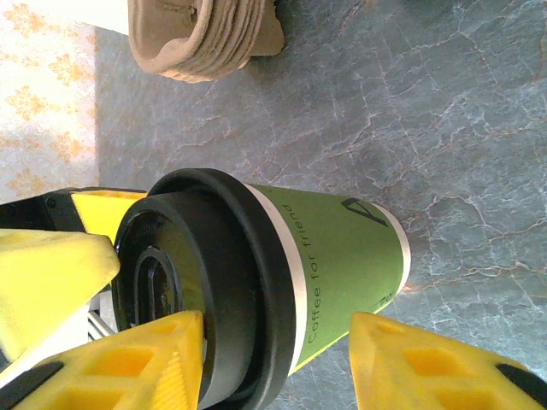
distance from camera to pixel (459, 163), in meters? 0.157 meters.
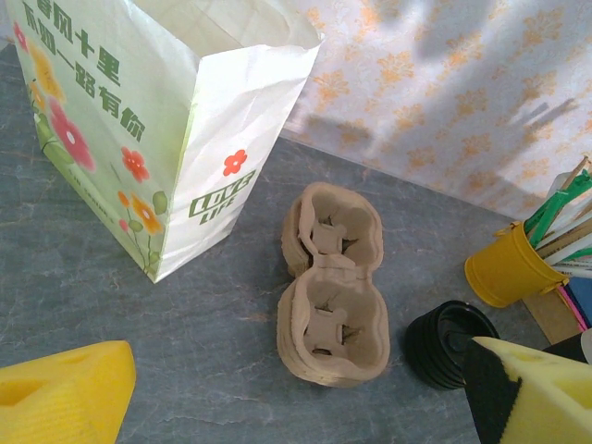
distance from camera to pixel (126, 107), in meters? 0.238 meters.
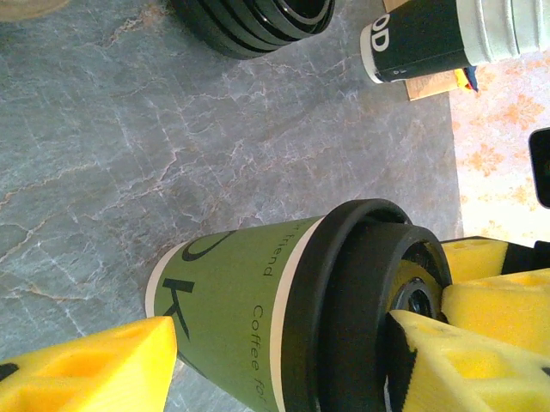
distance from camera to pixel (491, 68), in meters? 0.585 meters.
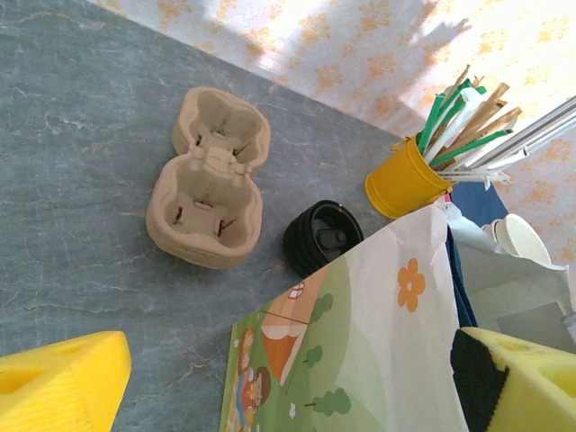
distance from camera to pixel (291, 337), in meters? 0.250 meters.
